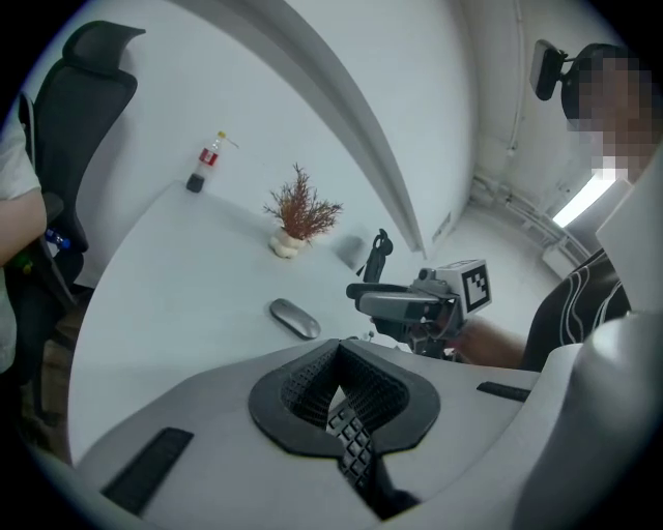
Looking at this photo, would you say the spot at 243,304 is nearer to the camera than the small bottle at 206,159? yes
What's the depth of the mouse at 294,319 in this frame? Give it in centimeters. approximately 26.8 cm
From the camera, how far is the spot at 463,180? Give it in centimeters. approximately 166.8 cm
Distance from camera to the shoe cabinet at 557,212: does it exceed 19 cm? I can't find the shoe cabinet in this picture.
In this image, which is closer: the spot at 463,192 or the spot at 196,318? the spot at 196,318
